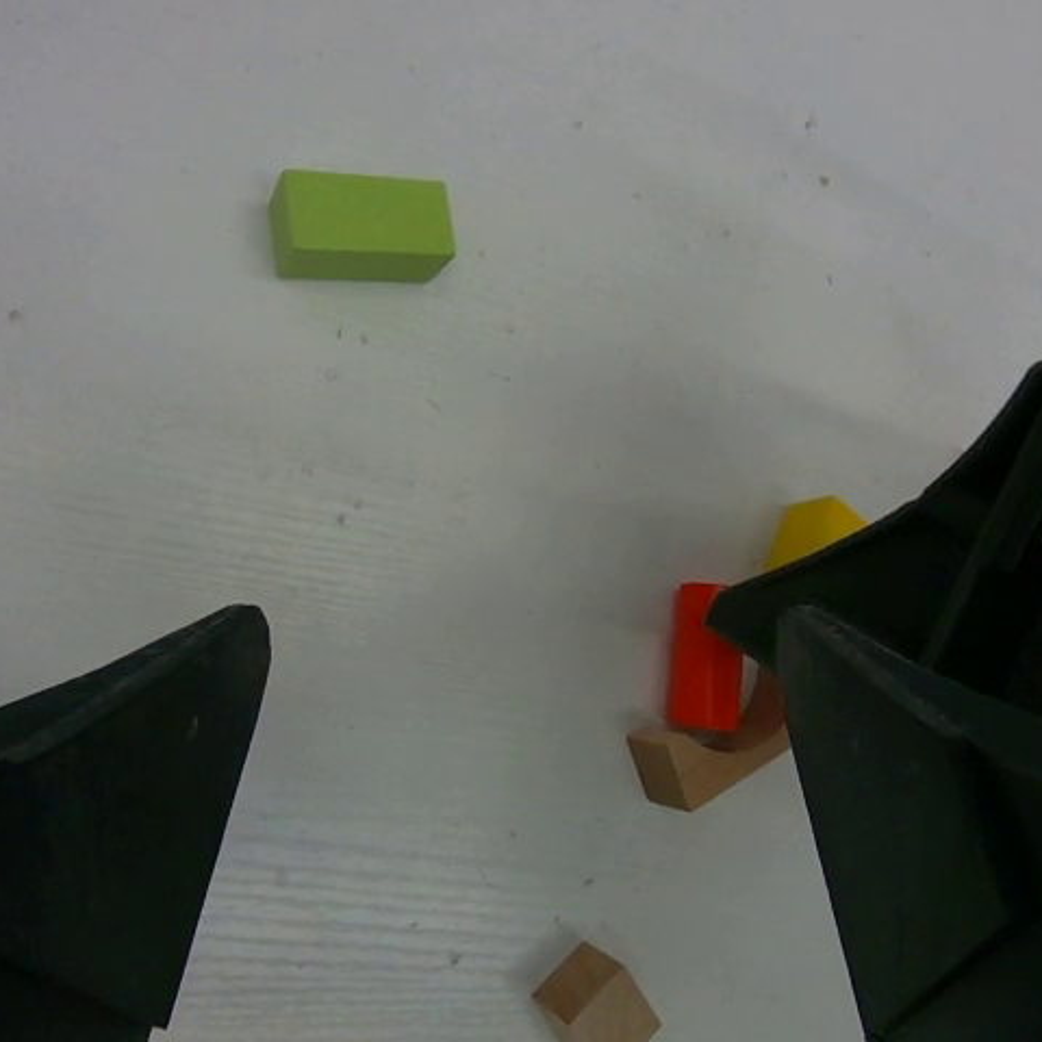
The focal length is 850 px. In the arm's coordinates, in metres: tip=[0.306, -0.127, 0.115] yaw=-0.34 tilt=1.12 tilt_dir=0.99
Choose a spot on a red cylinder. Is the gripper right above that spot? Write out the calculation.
Red cylinder: at (706, 663)
Spot straight below the gripper: (349, 687)
Error right in the picture ≈ 0.117 m
Error up in the picture ≈ 0.010 m
Picture right, in the arm's axes = (cos(yaw), sin(yaw)) = (cos(-0.34), sin(-0.34)) = (0.943, -0.333)
Picture up, in the arm's axes = (-sin(yaw), cos(yaw)) = (0.333, 0.943)
Move = error right · picture right + error up · picture up = 0.117 · (0.943, -0.333) + 0.010 · (0.333, 0.943) = (0.114, -0.030) m
New position = tip + move = (0.306, -0.127) + (0.114, -0.030) = (0.420, -0.157) m
Length of the move = √(0.114² + (-0.030)²) = 0.118 m
Lined up (within 0.02 m)? 0.118 ≥ 0.02, so no
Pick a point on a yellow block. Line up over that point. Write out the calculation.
Yellow block: at (817, 522)
Spot straight below the gripper: (349, 687)
Error right in the picture ≈ 0.166 m
Error up in the picture ≈ 0.063 m
Picture right, in the arm's axes = (cos(yaw), sin(yaw)) = (cos(-0.34), sin(-0.34)) = (0.943, -0.333)
Picture up, in the arm's axes = (-sin(yaw), cos(yaw)) = (0.333, 0.943)
Move = error right · picture right + error up · picture up = 0.166 · (0.943, -0.333) + 0.063 · (0.333, 0.943) = (0.178, 0.004) m
New position = tip + move = (0.306, -0.127) + (0.178, 0.004) = (0.484, -0.123) m
Length of the move = √(0.178² + 0.004²) = 0.178 m
Lined up already (within 0.02 m)? 0.178 ≥ 0.02, so no
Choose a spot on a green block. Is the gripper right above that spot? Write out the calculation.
Green block: at (339, 226)
Spot straight below the gripper: (349, 687)
Error right in the picture ≈ -0.017 m
Error up in the picture ≈ 0.127 m
Picture right, in the arm's axes = (cos(yaw), sin(yaw)) = (cos(-0.34), sin(-0.34)) = (0.943, -0.333)
Picture up, in the arm's axes = (-sin(yaw), cos(yaw)) = (0.333, 0.943)
Move = error right · picture right + error up · picture up = -0.017 · (0.943, -0.333) + 0.127 · (0.333, 0.943) = (0.026, 0.125) m
New position = tip + move = (0.306, -0.127) + (0.026, 0.125) = (0.332, -0.002) m
Length of the move = √(0.026² + 0.125²) = 0.128 m
Lined up (within 0.02 m)? 0.128 ≥ 0.02, so no
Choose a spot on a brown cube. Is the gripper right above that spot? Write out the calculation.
Brown cube: at (591, 999)
Spot straight below the gripper: (349, 687)
Error right in the picture ≈ 0.072 m
Error up in the picture ≈ -0.089 m
Picture right, in the arm's axes = (cos(yaw), sin(yaw)) = (cos(-0.34), sin(-0.34)) = (0.943, -0.333)
Picture up, in the arm's axes = (-sin(yaw), cos(yaw)) = (0.333, 0.943)
Move = error right · picture right + error up · picture up = 0.072 · (0.943, -0.333) + (-0.089) · (0.333, 0.943) = (0.038, -0.108) m
New position = tip + move = (0.306, -0.127) + (0.038, -0.108) = (0.344, -0.235) m
Length of the move = √(0.038² + (-0.108)²) = 0.114 m
Lined up (within 0.02 m)? 0.114 ≥ 0.02, so no
